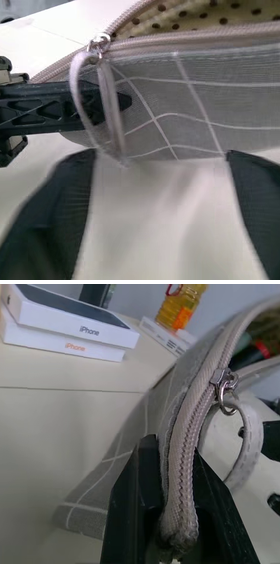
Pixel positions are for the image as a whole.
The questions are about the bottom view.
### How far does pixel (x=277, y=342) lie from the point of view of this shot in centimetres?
I'd say 11.5 cm.

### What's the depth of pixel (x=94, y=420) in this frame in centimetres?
Looks like 23.3 cm.

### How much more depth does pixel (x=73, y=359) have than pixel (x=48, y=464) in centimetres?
Approximately 15.5 cm.

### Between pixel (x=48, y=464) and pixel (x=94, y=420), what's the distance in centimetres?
Best guess: 7.8 cm.

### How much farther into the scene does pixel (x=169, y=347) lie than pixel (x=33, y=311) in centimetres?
Depth difference is 33.6 cm.

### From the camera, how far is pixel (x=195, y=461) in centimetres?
I'd estimate 6.8 cm.

